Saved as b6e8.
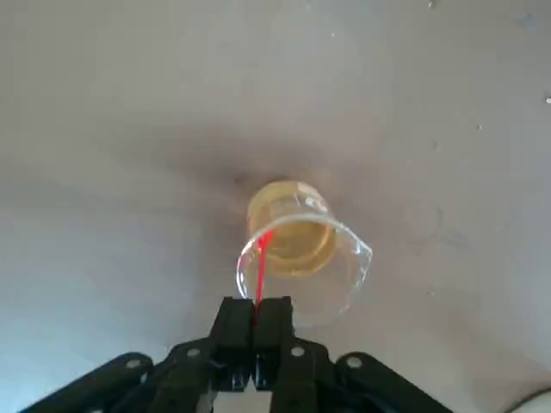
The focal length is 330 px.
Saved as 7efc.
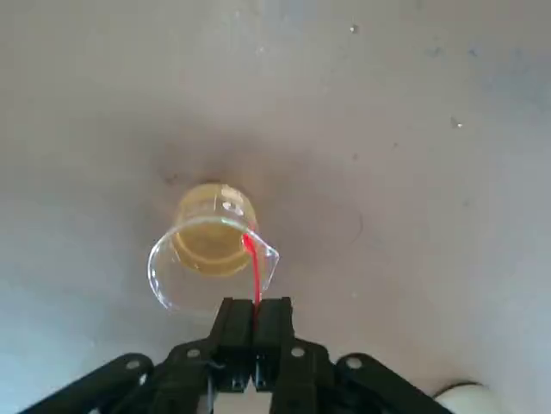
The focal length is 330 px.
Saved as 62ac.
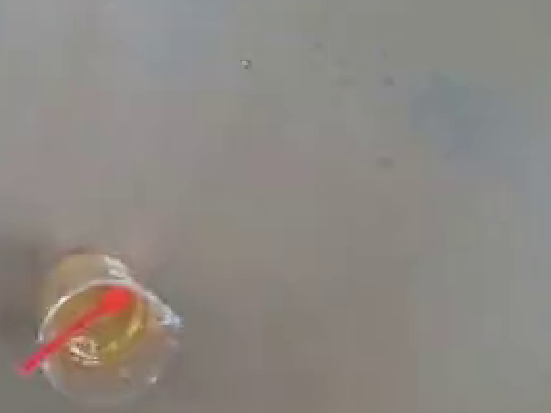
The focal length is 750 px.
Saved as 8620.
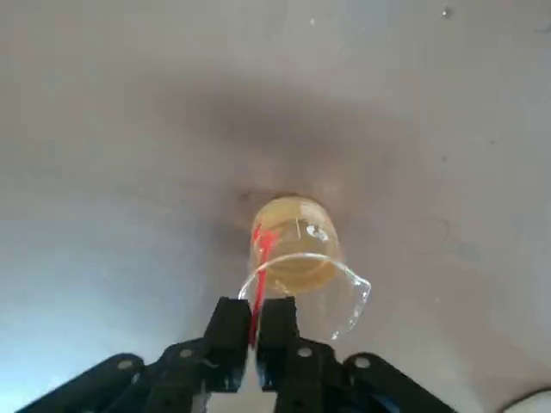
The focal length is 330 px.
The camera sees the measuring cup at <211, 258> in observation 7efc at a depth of 28.4 cm.
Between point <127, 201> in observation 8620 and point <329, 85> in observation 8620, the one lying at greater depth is point <127, 201> in observation 8620.
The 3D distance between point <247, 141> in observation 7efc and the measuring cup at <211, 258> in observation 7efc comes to 10.5 cm.
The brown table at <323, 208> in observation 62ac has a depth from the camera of 54.9 cm.
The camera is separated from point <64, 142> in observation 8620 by 25.4 cm.
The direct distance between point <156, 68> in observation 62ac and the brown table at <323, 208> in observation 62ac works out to 15.7 cm.
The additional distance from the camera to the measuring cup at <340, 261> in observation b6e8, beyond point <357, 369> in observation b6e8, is 14.4 cm.
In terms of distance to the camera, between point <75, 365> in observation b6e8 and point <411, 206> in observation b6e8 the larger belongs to point <75, 365> in observation b6e8.
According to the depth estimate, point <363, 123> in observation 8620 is 25.0 cm from the camera.
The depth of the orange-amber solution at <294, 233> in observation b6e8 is 28.0 cm.
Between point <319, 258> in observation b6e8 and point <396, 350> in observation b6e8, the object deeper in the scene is point <396, 350> in observation b6e8.
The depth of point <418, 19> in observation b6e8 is 23.9 cm.
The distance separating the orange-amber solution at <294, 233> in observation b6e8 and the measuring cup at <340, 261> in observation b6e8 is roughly 5.6 cm.
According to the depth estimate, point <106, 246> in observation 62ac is 50.2 cm from the camera.
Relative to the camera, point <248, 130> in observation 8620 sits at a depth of 25.2 cm.
